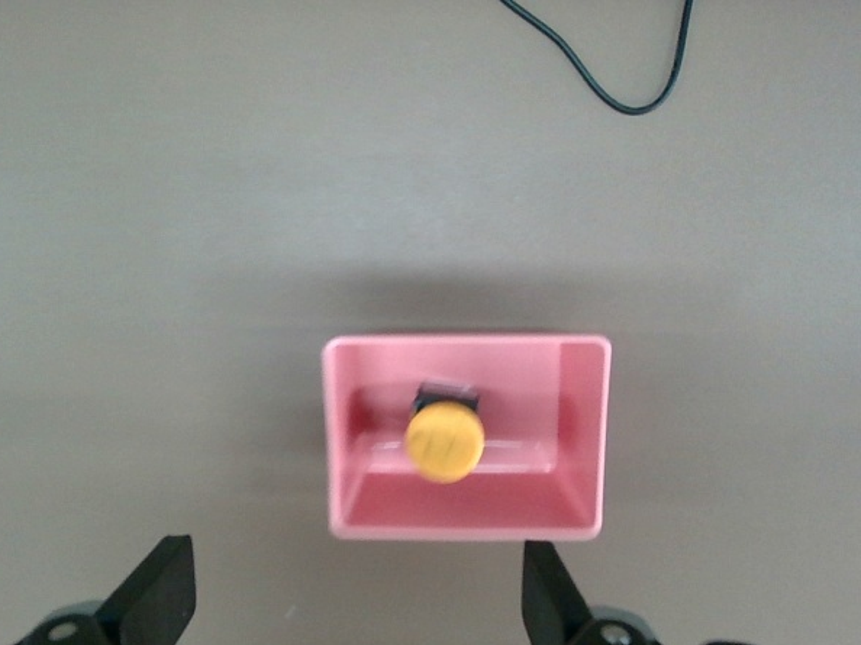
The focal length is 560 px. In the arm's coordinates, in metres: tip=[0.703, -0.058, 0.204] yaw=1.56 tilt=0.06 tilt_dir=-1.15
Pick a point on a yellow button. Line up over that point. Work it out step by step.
Yellow button: at (445, 442)
Going straight down, the gripper lands at: (397, 399)
Offset right in the image ≈ 0.028 m
Offset up in the image ≈ -0.004 m
Image right, in the arm's axes = (cos(yaw), sin(yaw)) = (cos(1.56), sin(1.56)) = (0.011, 1.000)
Image up, in the arm's axes = (-sin(yaw), cos(yaw)) = (-1.000, 0.011)
Move = offset right × image right + offset up × image up = 0.028 × (0.011, 1.000) + (-0.004) × (-1.000, 0.011) = (0.004, 0.028) m
New position = tip + move = (0.703, -0.058) + (0.004, 0.028) = (0.707, -0.030) m
Length of the move = √(0.004² + 0.028²) = 0.028 m
Already lined up (within 0.02 m)? 0.028 ≥ 0.02, so no
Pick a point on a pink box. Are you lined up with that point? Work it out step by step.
Pink box: at (586, 421)
Going straight down, the gripper lands at: (397, 399)
Offset right in the image ≈ 0.107 m
Offset up in the image ≈ -0.003 m
Image right, in the arm's axes = (cos(yaw), sin(yaw)) = (cos(1.56), sin(1.56)) = (0.011, 1.000)
Image up, in the arm's axes = (-sin(yaw), cos(yaw)) = (-1.000, 0.011)
Move = offset right × image right + offset up × image up = 0.107 × (0.011, 1.000) + (-0.003) × (-1.000, 0.011) = (0.004, 0.107) m
New position = tip + move = (0.703, -0.058) + (0.004, 0.107) = (0.707, 0.049) m
Length of the move = √(0.004² + 0.107²) = 0.107 m
Lined up (within 0.02 m)? 0.107 ≥ 0.02, so no
